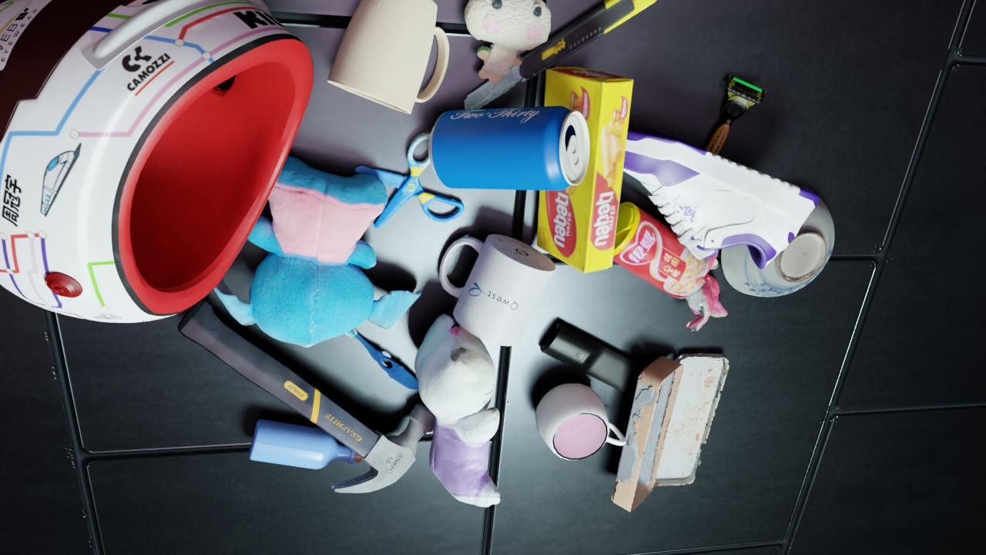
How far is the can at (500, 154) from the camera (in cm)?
69.3
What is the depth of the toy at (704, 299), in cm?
87.1
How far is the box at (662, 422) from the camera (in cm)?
95.3
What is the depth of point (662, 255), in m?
0.785
